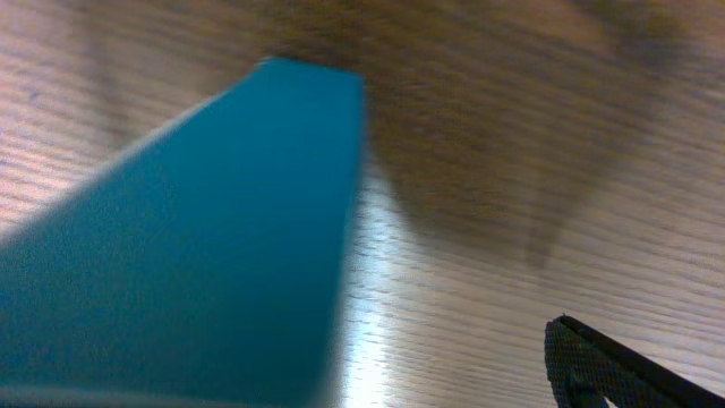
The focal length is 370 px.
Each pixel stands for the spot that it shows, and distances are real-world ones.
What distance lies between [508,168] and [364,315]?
0.062m

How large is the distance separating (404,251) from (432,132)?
0.114 ft

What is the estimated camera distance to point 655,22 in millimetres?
78

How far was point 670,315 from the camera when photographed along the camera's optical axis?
117 mm

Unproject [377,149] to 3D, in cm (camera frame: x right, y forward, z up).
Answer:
(0.3, 9.0, 1.4)

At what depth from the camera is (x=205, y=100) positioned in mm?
84

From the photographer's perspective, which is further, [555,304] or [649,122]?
[555,304]

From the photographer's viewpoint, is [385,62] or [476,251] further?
[476,251]

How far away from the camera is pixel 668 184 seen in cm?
9.6

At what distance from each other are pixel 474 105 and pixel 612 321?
88 mm

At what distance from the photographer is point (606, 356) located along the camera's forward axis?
7.2 centimetres

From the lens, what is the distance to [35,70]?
0.081 metres

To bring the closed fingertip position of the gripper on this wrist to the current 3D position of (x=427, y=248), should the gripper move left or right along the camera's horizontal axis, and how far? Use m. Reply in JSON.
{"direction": "right", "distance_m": 0.018}

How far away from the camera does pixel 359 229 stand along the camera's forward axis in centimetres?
10.1

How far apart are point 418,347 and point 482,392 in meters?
0.035

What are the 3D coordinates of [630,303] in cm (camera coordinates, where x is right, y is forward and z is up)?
(8.3, 11.5, -3.1)

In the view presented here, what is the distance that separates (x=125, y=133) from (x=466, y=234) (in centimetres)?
9.0

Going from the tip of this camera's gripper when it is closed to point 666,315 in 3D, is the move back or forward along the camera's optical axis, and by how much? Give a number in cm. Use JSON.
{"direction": "forward", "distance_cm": 2.2}

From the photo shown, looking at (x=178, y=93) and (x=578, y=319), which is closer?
(x=178, y=93)

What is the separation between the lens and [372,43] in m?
0.079

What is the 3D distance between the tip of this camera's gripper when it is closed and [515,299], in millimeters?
51

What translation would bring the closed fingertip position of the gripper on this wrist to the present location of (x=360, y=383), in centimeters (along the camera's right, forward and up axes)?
(-0.1, 3.5, -3.0)

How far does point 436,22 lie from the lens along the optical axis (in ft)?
0.254

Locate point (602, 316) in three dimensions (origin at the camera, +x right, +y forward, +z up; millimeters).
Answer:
(76, 117, -36)

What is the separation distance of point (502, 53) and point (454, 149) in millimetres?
23
